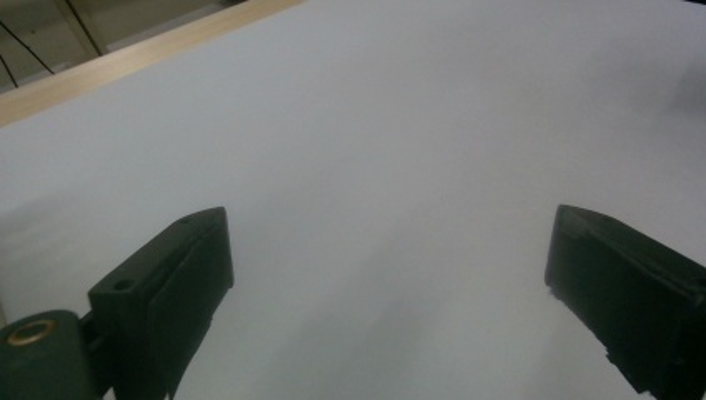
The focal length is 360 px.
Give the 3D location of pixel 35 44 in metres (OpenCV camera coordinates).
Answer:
(-0.946, -0.465, 1.070)

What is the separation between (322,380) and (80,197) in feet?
0.659

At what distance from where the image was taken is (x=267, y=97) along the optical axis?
0.994 feet

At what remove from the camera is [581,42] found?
35.2 centimetres

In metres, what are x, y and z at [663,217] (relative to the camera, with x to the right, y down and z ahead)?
(0.188, 0.010, 0.217)

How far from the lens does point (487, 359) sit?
16.7 cm

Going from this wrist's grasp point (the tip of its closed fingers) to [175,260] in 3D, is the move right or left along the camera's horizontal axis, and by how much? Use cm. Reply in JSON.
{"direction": "left", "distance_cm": 4.4}

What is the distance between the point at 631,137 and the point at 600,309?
0.818 ft

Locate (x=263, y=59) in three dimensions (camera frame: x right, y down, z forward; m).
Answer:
(-0.085, -0.134, 0.341)

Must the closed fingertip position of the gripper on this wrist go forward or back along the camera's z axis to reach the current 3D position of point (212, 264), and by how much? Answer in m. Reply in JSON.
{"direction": "back", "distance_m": 0.032}

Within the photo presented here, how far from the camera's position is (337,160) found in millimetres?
254

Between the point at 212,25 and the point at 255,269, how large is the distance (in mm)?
357

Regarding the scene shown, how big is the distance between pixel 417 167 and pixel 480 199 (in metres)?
0.047

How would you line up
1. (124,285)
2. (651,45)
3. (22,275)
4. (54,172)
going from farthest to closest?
(651,45), (54,172), (22,275), (124,285)

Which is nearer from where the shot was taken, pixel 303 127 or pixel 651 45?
pixel 303 127

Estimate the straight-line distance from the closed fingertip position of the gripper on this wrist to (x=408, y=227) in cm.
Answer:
10.5

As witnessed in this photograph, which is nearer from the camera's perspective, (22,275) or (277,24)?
(22,275)

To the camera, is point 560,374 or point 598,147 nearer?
point 560,374

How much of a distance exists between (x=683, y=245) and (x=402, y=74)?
232 mm

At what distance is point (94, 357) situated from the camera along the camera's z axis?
0.056 metres

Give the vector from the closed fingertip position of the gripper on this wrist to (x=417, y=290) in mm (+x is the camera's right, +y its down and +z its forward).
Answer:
(24, 40, 76)

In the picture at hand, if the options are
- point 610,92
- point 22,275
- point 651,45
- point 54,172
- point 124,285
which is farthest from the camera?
point 651,45

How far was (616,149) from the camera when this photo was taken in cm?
25.6

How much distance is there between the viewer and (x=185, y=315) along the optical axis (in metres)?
0.071

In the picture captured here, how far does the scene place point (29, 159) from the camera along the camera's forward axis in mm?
261

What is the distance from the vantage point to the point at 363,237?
0.212m

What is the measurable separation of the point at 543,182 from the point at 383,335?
0.487ft
